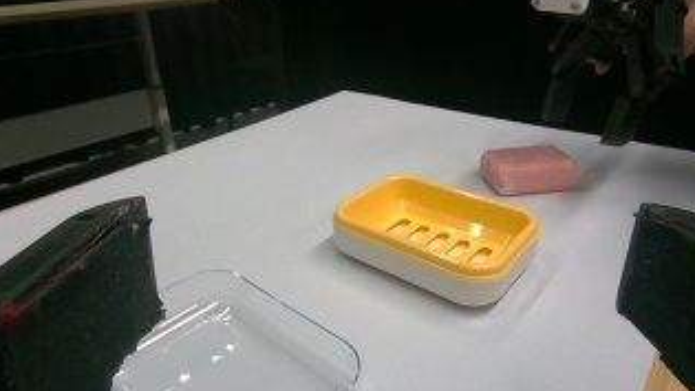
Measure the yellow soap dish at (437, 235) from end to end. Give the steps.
Real size ≈ 13.3 cm
Edge pixels: (347, 198), (522, 268)
Size in the image = √((522 - 347)² + (268 - 198)²) = 188 px
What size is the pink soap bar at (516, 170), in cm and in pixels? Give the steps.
Real size ≈ 8.3 cm
Edge pixels: (481, 173), (576, 165)
Size in the image = √((576 - 481)² + (173 - 165)²) = 95 px
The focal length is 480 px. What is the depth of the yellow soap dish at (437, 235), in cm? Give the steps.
Depth = focal length · real size / size in the image = 480 · 13.3 / 188 = 34.0 cm
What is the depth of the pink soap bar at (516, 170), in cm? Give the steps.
Depth = focal length · real size / size in the image = 480 · 8.3 / 95 = 41.9 cm
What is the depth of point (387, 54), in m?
1.203
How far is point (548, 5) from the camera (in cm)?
36.9
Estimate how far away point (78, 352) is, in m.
0.070
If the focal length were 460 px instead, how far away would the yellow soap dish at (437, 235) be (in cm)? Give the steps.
Depth = focal length · real size / size in the image = 460 · 13.3 / 188 = 32.5 cm
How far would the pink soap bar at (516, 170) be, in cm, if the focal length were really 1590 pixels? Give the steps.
Depth = focal length · real size / size in the image = 1590 · 8.3 / 95 = 138.9 cm
